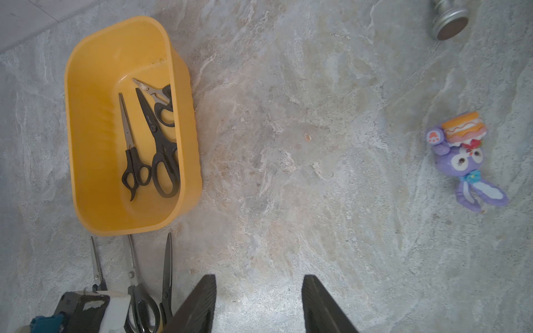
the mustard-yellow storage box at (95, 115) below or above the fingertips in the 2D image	Above.
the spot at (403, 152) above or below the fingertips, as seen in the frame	Above.
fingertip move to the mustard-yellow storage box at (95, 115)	251 millimeters to the left; 39 millimeters up; 228 millimeters forward.
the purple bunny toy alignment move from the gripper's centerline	203 millimeters to the right; 18 millimeters up.
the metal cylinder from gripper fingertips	301 millimeters.
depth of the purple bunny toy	185 millimeters.
